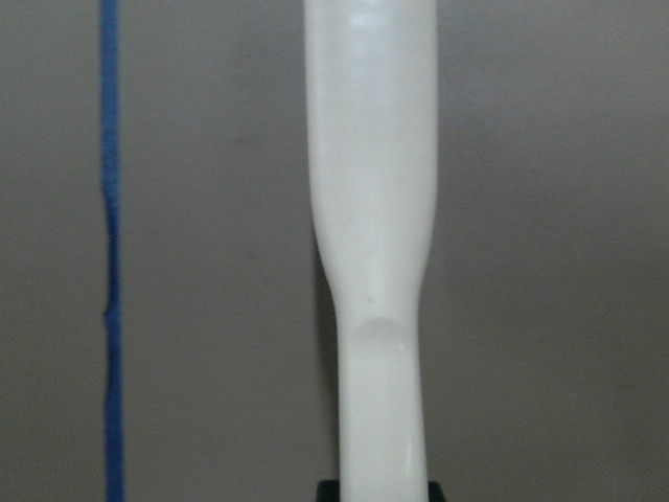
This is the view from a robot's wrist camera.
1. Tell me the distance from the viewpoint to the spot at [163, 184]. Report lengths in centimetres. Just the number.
24.5
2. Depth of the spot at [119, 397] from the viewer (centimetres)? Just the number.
24.7
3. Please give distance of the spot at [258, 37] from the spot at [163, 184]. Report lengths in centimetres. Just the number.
8.8
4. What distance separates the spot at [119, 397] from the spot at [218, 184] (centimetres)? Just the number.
12.0
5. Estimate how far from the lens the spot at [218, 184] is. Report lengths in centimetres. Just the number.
24.2
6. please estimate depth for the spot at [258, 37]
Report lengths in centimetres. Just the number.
23.9
